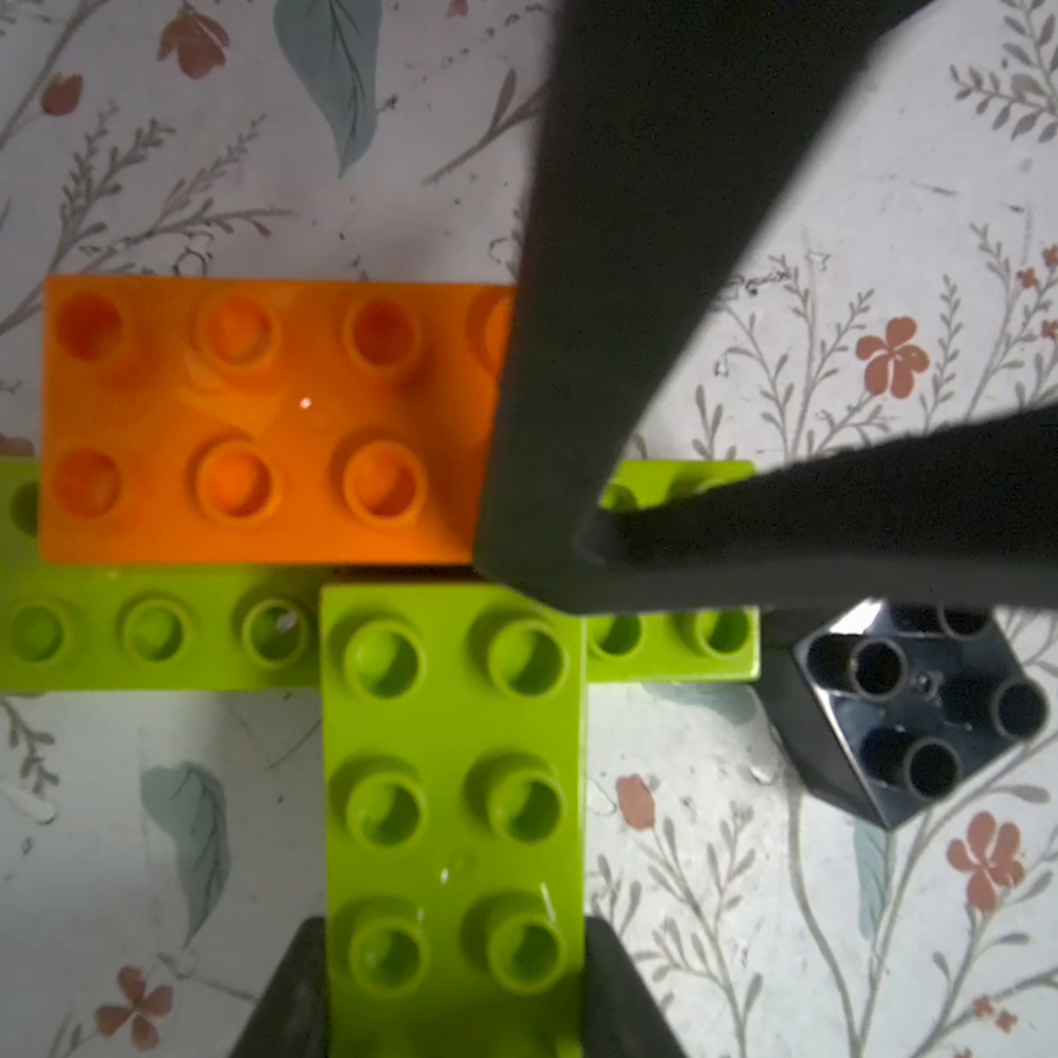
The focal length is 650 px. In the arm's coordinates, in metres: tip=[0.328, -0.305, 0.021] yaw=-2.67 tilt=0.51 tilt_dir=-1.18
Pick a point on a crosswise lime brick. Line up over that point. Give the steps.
Crosswise lime brick: at (453, 793)
Going straight down, the gripper lands at: (466, 950)
Error right in the image ≈ -0.002 m
Error up in the image ≈ 0.026 m
Image right, in the arm's axes = (cos(yaw), sin(yaw)) = (cos(-2.67), sin(-2.67)) = (-0.891, -0.454)
Image up, in the arm's axes = (-sin(yaw), cos(yaw)) = (0.454, -0.891)
Move = error right * image right + error up * image up = -0.002 * (-0.891, -0.454) + 0.026 * (0.454, -0.891) = (0.014, -0.022) m
New position = tip + move = (0.328, -0.305) + (0.014, -0.022) = (0.342, -0.327) m
Distance to move = sqrt(0.014^2 + (-0.022)^2) = 0.026 m
Lined up to begin with (within 0.02 m)? 0.026 >= 0.02, so no
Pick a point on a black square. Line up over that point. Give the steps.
Black square: at (914, 698)
Going straight down, the gripper lands at: (466, 950)
Error right in the image ≈ 0.067 m
Error up in the image ≈ 0.033 m
Image right, in the arm's axes = (cos(yaw), sin(yaw)) = (cos(-2.67), sin(-2.67)) = (-0.891, -0.454)
Image up, in the arm's axes = (-sin(yaw), cos(yaw)) = (0.454, -0.891)
Move = error right * image right + error up * image up = 0.067 * (-0.891, -0.454) + 0.033 * (0.454, -0.891) = (-0.045, -0.060) m
New position = tip + move = (0.328, -0.305) + (-0.045, -0.060) = (0.283, -0.365) m
Distance to move = sqrt((-0.045)^2 + (-0.060)^2) = 0.075 m
Lined up to begin with (within 0.02 m)? 0.075 >= 0.02, so no
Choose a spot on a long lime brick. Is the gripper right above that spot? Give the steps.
Long lime brick: at (101, 630)
Going straight down, the gripper lands at: (466, 950)
Error right in the image ≈ -0.048 m
Error up in the image ≈ 0.043 m
Image right, in the arm's axes = (cos(yaw), sin(yaw)) = (cos(-2.67), sin(-2.67)) = (-0.891, -0.454)
Image up, in the arm's axes = (-sin(yaw), cos(yaw)) = (0.454, -0.891)
Move = error right * image right + error up * image up = -0.048 * (-0.891, -0.454) + 0.043 * (0.454, -0.891) = (0.062, -0.017) m
New position = tip + move = (0.328, -0.305) + (0.062, -0.017) = (0.390, -0.322) m
Distance to move = sqrt(0.062^2 + (-0.017)^2) = 0.064 m
Lined up (within 0.02 m)? 0.064 >= 0.02, so no
